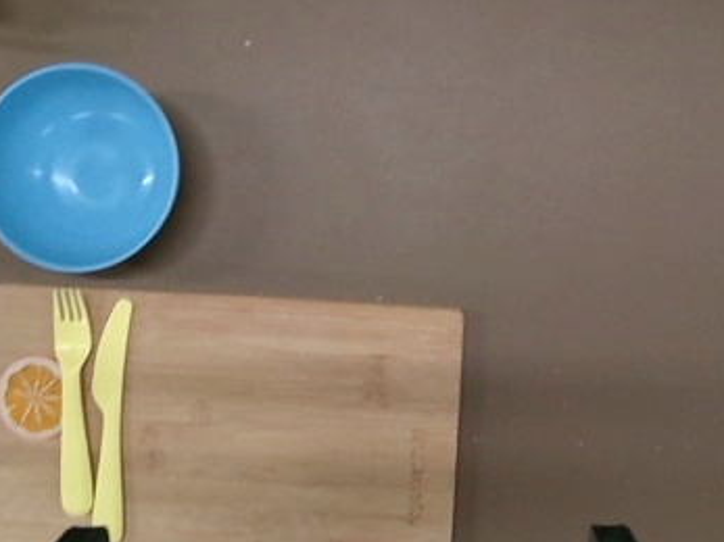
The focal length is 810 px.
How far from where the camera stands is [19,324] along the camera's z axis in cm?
57.7

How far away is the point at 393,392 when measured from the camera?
56.4 cm

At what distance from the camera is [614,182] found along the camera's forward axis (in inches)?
22.06

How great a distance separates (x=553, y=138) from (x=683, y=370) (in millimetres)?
188

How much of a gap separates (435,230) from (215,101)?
18.0 centimetres

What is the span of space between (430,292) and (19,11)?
35.5cm

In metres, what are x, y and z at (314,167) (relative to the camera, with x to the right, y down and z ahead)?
(-0.033, -0.073, 0.572)

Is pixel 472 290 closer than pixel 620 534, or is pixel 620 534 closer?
pixel 620 534

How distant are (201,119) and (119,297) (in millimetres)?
137

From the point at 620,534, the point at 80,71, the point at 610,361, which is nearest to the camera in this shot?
the point at 620,534

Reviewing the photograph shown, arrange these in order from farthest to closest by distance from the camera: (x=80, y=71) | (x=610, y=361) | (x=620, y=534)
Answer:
1. (x=610, y=361)
2. (x=80, y=71)
3. (x=620, y=534)

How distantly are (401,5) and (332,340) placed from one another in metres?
0.241

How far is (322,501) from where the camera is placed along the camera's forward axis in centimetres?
57.2

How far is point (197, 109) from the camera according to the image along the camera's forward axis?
575 mm

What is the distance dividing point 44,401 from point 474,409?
30.0 cm

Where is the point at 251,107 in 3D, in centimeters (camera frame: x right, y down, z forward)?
(-7.8, -11.6, 57.3)

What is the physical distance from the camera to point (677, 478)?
568 millimetres

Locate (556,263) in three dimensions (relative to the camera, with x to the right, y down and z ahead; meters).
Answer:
(0.137, -0.005, 0.565)

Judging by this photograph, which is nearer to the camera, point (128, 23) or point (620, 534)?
point (620, 534)

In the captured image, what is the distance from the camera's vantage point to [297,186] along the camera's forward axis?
57.4 cm

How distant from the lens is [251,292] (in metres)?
0.579

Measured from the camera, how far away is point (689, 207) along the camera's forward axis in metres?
0.558

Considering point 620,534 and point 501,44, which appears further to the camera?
point 501,44
